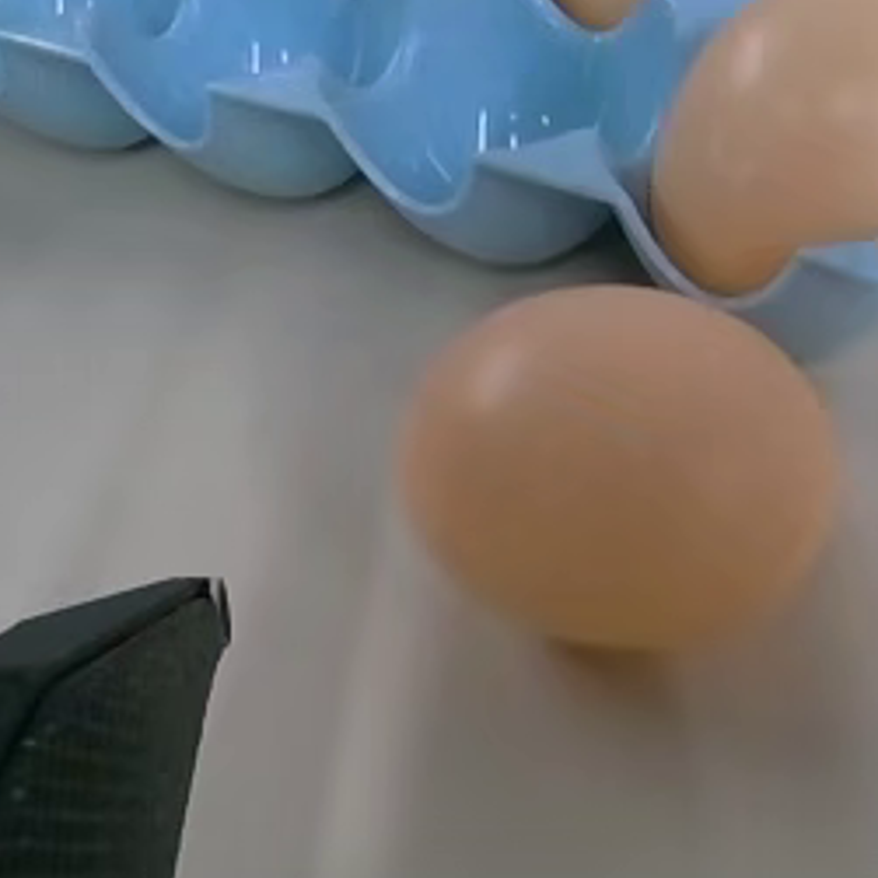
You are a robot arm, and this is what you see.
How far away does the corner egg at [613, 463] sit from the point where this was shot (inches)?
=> Depth: 5.6 in.
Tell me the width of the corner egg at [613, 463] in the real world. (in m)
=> The corner egg at [613, 463]: about 0.048 m.
